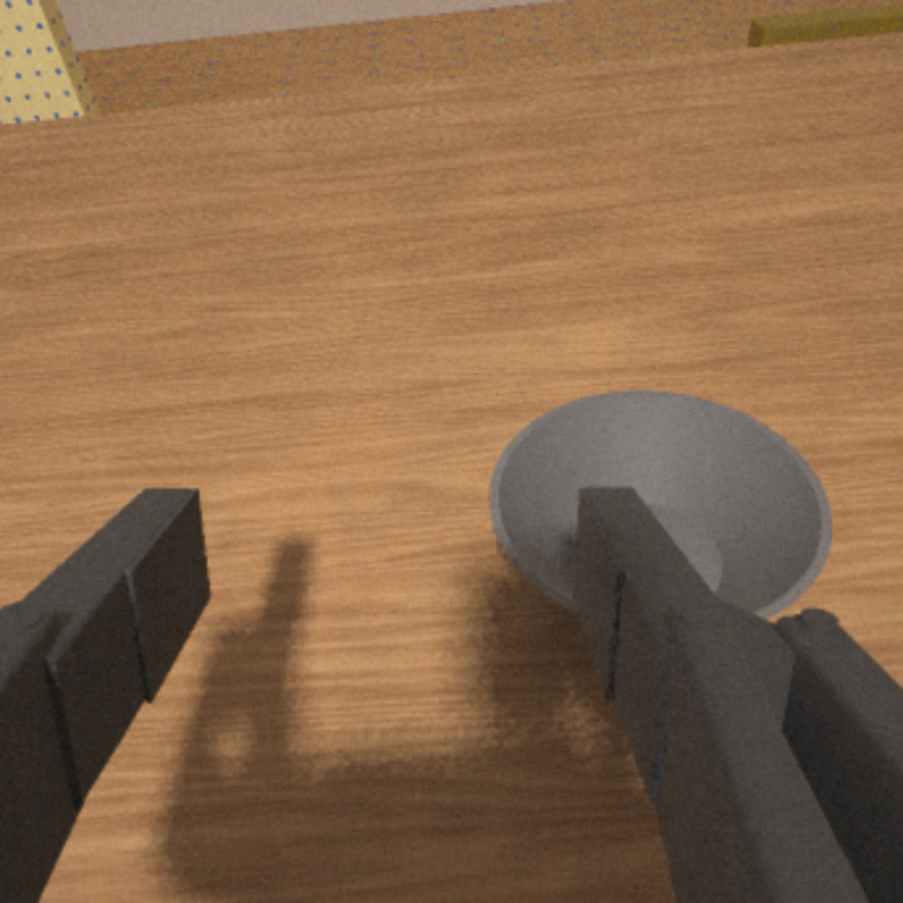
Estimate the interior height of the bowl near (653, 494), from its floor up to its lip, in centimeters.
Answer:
2.7
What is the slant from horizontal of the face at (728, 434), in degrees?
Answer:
56
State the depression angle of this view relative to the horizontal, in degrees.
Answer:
43
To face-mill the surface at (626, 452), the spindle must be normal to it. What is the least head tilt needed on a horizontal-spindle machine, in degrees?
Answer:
37
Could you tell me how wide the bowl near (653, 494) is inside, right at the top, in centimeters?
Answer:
8.1
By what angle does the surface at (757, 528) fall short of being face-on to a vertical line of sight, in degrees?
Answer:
53
